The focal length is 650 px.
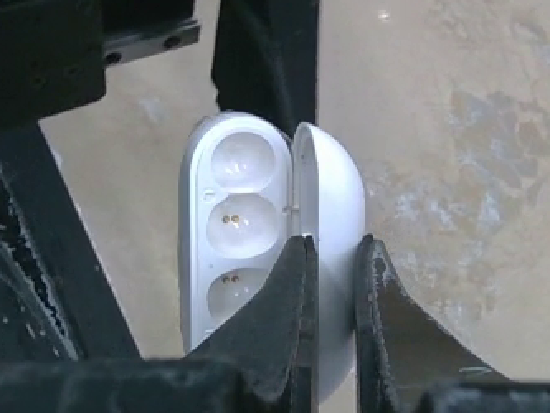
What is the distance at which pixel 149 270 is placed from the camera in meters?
0.42

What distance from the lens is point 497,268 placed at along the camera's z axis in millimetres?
416

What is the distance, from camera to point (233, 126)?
0.15 m

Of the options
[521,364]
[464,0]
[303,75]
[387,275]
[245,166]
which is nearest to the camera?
[387,275]

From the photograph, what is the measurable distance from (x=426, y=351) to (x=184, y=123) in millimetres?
377

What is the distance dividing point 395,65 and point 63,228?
0.25 meters

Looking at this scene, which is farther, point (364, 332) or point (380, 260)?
point (380, 260)

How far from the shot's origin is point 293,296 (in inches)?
4.11

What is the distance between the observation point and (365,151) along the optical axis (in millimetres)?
438

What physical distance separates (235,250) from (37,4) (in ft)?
0.25

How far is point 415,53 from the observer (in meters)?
0.46

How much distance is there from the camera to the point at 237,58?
179mm

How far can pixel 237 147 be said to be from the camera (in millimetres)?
148

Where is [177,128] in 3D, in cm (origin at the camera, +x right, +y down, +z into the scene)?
(-6.4, -5.3, 44.2)

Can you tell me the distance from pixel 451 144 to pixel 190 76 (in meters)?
0.19

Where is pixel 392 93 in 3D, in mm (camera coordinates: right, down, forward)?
(83, -80, 450)

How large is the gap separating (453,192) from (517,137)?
2.54 inches

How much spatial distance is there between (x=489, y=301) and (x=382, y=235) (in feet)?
0.27

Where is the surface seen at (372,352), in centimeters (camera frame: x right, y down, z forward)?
(1.2, 1.9, 8.3)

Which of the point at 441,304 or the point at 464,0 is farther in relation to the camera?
the point at 464,0

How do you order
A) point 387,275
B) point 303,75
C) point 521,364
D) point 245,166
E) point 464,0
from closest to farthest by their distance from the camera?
point 387,275, point 245,166, point 303,75, point 521,364, point 464,0

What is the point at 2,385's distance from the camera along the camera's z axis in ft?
0.12

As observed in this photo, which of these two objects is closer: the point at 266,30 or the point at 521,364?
the point at 266,30
